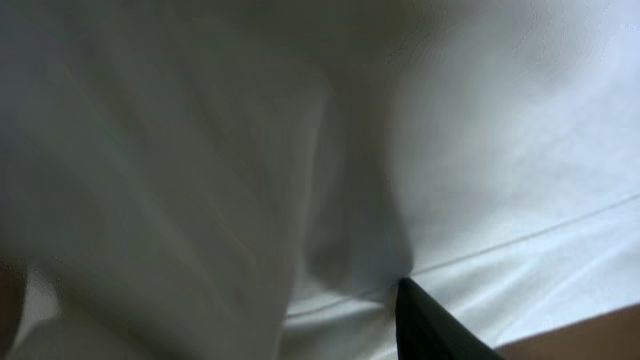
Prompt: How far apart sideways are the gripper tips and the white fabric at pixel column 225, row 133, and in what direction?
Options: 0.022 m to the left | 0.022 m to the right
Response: 0.022 m to the left

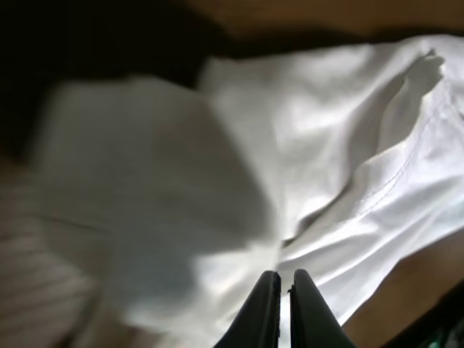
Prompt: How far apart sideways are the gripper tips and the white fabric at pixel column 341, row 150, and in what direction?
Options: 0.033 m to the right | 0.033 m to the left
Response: 0.033 m to the right

